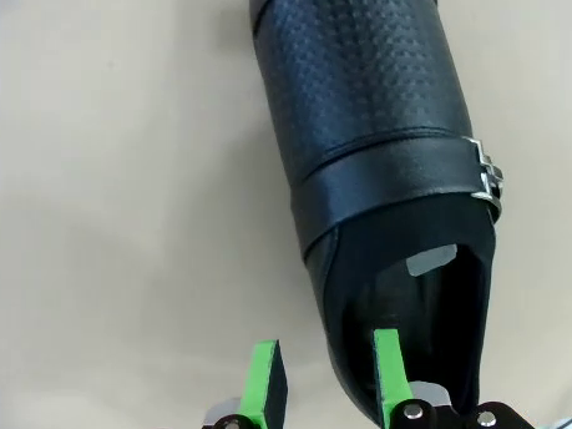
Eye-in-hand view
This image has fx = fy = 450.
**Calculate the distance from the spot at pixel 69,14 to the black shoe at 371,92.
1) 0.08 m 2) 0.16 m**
2

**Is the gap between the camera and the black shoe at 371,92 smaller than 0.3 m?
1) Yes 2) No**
1

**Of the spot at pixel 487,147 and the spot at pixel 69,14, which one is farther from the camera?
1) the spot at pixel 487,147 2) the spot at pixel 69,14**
1

